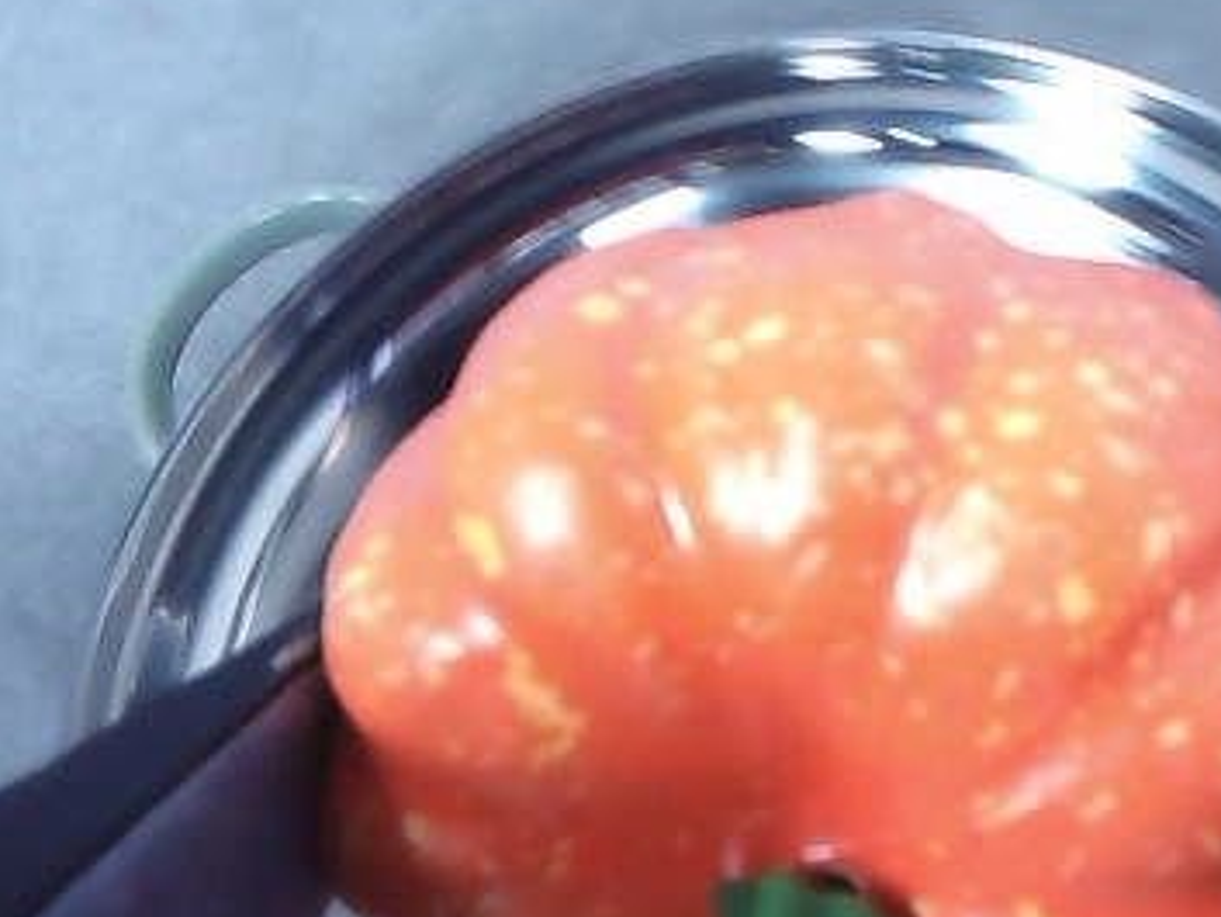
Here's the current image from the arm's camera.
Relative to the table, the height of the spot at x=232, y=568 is 11.8 centimeters.
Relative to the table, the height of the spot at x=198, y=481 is 12.7 centimeters.
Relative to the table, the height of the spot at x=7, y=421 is 0.0 centimeters.
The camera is 36.1 centimeters above the table.
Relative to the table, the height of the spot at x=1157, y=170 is 14.1 centimeters.
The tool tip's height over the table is 23.4 centimeters.
